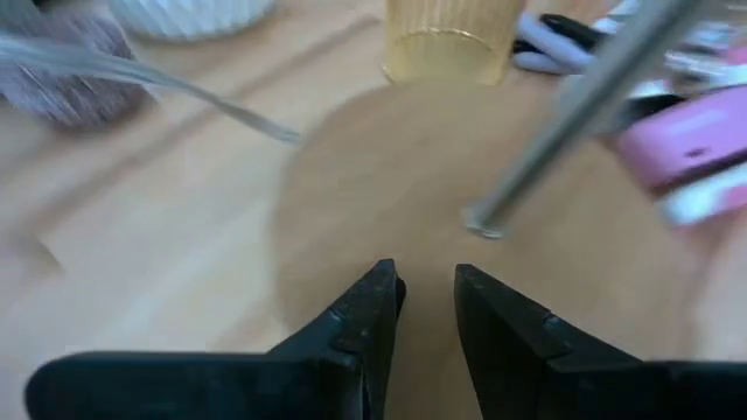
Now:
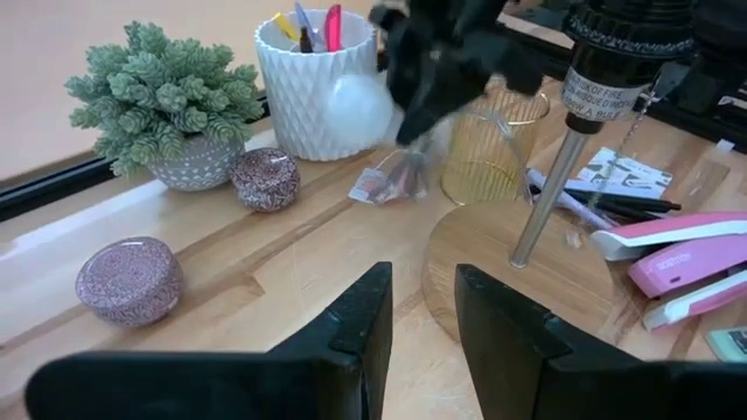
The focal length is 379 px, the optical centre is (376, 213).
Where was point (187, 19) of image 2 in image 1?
out of view
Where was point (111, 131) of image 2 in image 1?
out of view
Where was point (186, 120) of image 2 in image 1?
out of view
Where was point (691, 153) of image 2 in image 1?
out of view
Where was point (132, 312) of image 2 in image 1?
out of view
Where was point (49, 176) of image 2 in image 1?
out of view
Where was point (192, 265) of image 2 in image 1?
out of view
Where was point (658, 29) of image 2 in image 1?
moved
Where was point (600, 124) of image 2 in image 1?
moved
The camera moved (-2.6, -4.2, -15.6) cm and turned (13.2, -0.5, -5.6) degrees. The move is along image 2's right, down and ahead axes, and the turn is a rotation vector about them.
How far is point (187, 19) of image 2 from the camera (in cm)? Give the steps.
In image 1: out of view, so can't triangulate
Depth by eye ~ 72.8 cm
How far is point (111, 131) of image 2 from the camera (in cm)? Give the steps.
In image 1: out of view, so can't triangulate
Depth by eye ~ 29.8 cm
